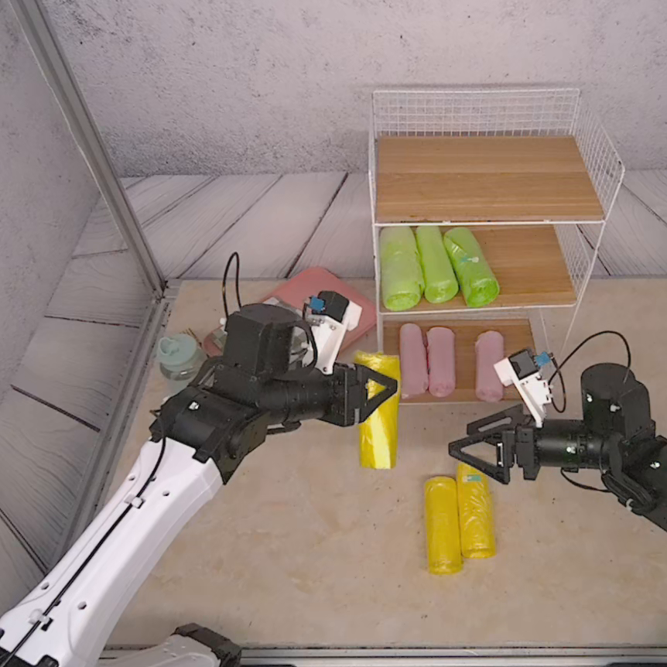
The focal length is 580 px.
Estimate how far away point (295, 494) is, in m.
0.931
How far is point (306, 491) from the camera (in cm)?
93.7
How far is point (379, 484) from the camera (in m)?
0.940
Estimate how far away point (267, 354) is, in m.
0.567
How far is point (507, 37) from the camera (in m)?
0.900
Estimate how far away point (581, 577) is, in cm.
84.8
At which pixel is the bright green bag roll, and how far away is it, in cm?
(480, 288), 83.8 cm
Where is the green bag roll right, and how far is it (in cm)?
(440, 285), 83.9 cm
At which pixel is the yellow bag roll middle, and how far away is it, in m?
(442, 523), 0.856 m
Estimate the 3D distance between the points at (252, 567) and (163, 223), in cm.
68.5
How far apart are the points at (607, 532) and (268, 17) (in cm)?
93.3
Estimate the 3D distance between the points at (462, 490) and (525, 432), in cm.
27.0
